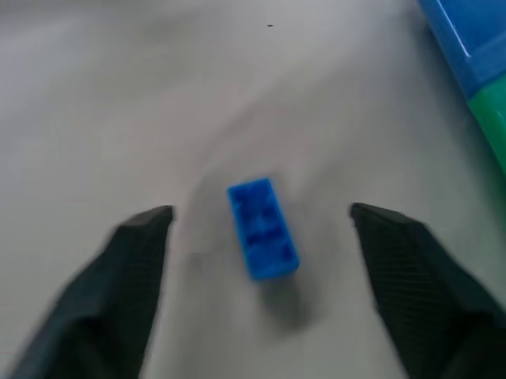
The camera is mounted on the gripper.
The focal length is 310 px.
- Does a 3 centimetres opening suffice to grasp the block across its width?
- yes
